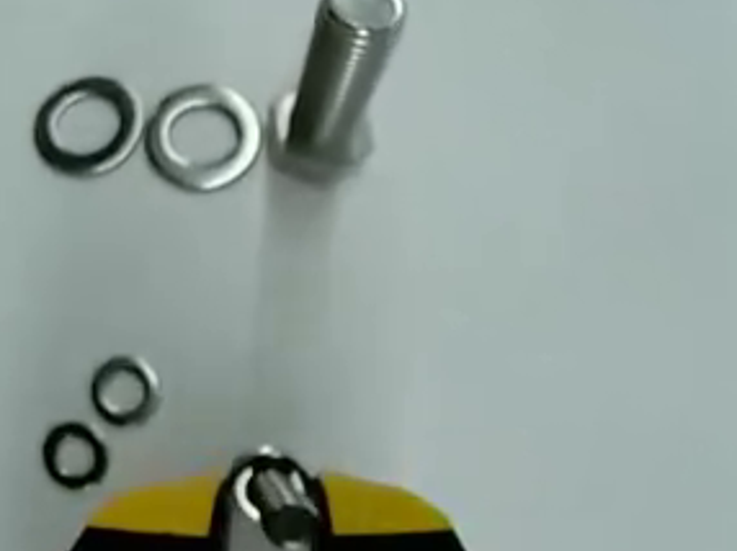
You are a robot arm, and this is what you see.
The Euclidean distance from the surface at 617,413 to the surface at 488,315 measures six centimetres.
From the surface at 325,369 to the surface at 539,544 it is nine centimetres.
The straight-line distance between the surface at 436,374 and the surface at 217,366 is six centimetres.
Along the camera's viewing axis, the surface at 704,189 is twenty-one centimetres out.
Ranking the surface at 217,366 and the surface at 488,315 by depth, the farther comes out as the surface at 488,315.
